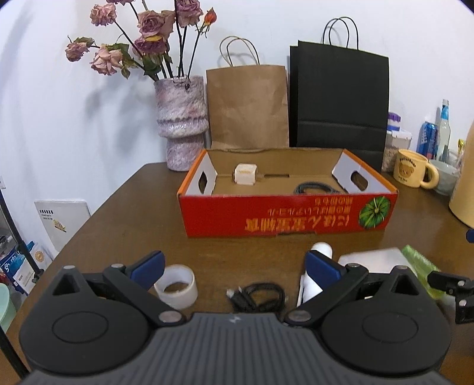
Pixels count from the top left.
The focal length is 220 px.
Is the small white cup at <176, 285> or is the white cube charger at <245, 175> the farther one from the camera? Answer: It's the white cube charger.
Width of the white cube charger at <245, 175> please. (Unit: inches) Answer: 1.9 in
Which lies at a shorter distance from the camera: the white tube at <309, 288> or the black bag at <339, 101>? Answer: That's the white tube.
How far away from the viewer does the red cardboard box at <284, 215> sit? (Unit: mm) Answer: About 291 mm.
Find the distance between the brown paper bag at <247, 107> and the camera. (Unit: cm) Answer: The camera is 51.6 cm from the brown paper bag at <247, 107>.
